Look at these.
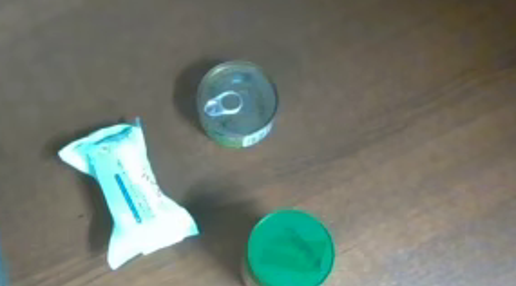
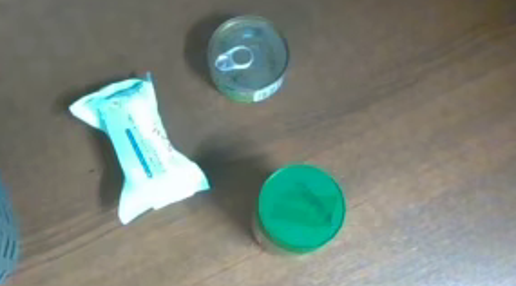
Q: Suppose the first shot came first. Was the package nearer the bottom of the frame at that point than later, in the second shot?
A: Yes.
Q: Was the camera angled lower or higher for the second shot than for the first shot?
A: Lower.
